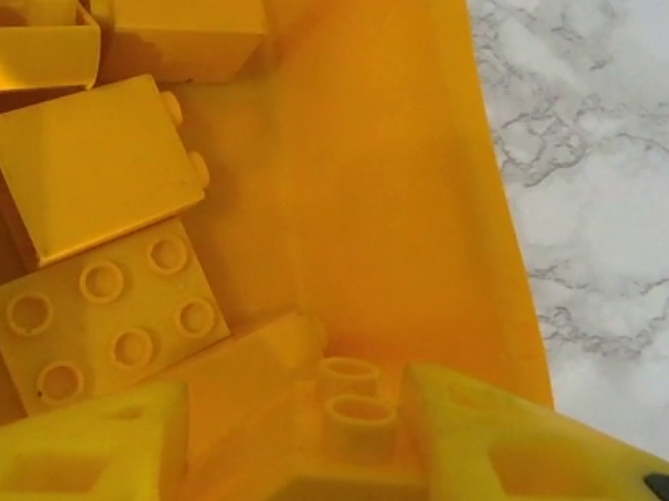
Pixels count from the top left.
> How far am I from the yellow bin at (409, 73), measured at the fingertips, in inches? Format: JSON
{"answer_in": 3}
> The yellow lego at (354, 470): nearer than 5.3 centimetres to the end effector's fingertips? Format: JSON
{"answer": true}
